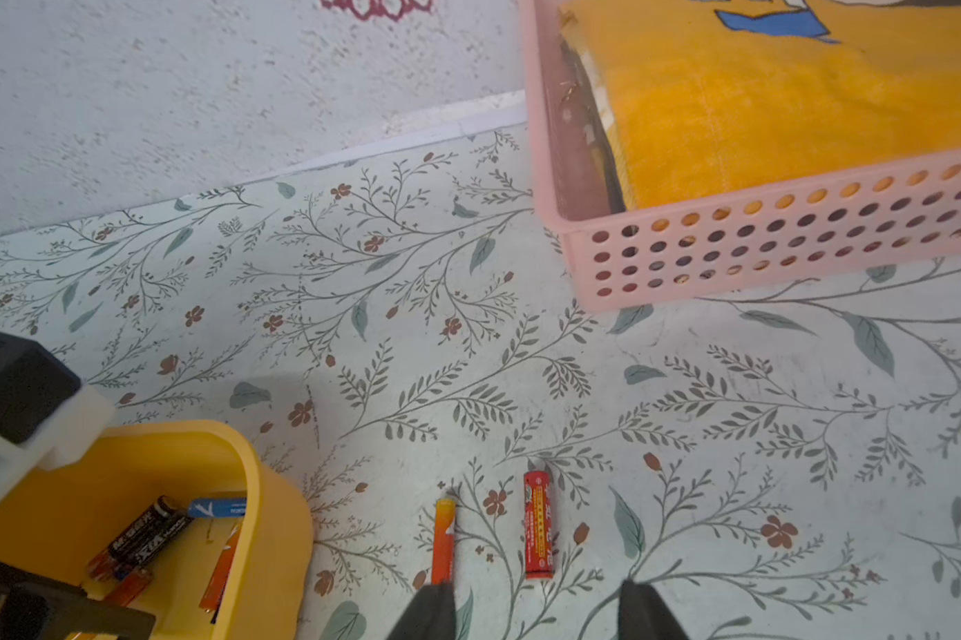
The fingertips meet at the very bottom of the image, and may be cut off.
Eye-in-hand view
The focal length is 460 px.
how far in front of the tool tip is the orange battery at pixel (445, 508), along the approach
12.0 centimetres
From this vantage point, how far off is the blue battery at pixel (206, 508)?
26.5 centimetres
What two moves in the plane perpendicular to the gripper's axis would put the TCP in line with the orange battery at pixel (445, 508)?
4.8 centimetres to the left; 9.0 centimetres down
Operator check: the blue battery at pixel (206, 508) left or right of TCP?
Left
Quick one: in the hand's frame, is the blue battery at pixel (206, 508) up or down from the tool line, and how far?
10.6 centimetres down
